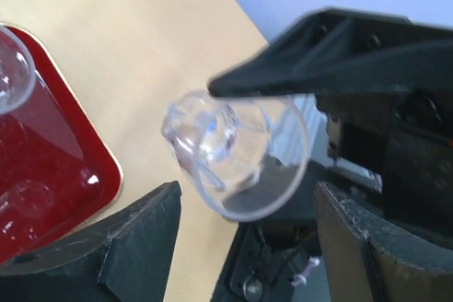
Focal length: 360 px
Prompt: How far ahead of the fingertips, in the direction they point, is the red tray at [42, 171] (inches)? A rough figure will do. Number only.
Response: 3

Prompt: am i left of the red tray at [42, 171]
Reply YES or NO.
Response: NO

